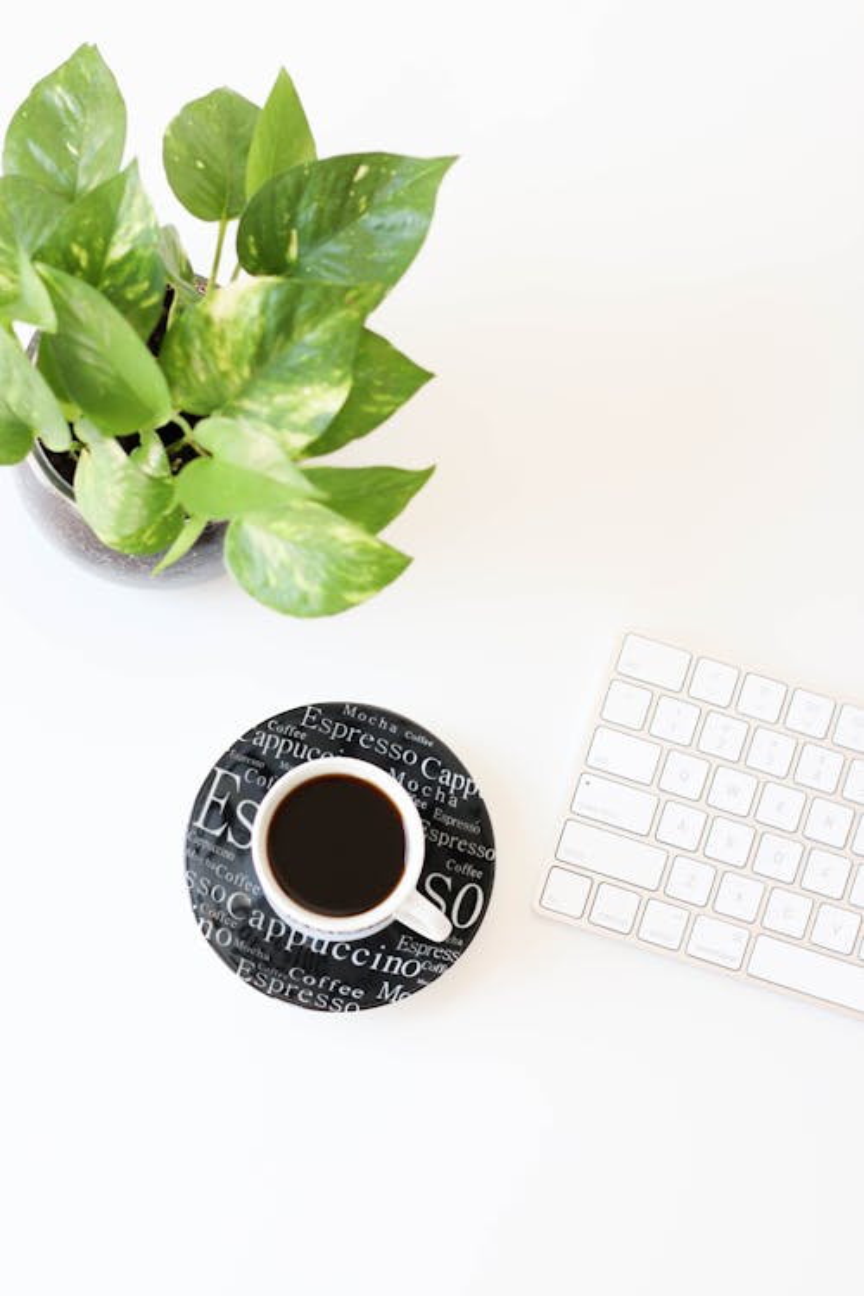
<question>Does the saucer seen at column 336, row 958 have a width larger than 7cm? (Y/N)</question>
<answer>Y</answer>
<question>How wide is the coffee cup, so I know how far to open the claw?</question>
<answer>6.4cm</answer>
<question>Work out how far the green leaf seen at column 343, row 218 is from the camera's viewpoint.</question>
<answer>65.3cm</answer>
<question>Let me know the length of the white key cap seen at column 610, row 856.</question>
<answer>4.0cm</answer>
